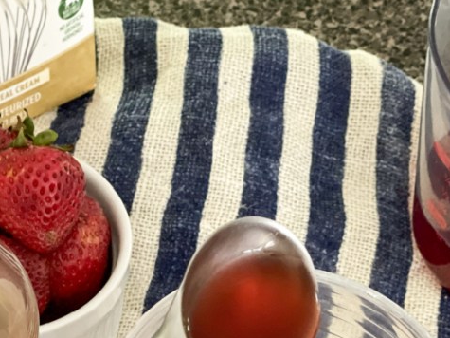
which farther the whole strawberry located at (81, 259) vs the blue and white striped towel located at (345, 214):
The blue and white striped towel
